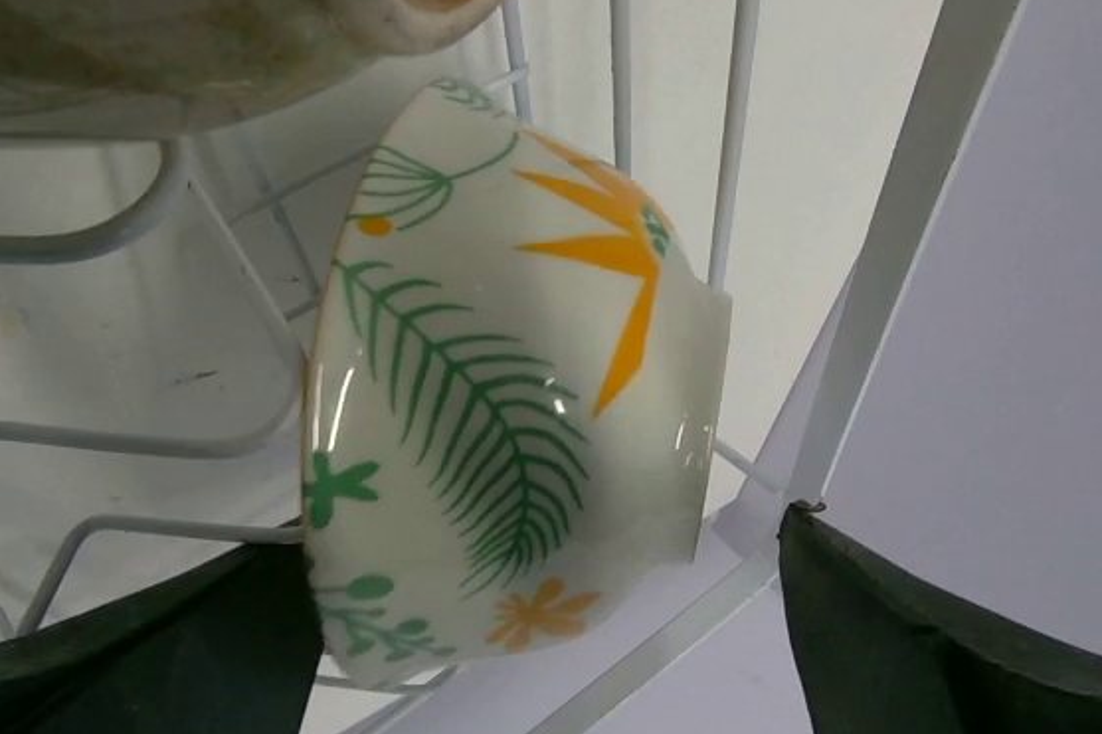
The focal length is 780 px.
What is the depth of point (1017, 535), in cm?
39.6
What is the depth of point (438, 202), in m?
0.105
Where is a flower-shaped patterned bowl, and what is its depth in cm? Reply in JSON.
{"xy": [517, 368], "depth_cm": 10.2}
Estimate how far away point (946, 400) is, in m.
0.401
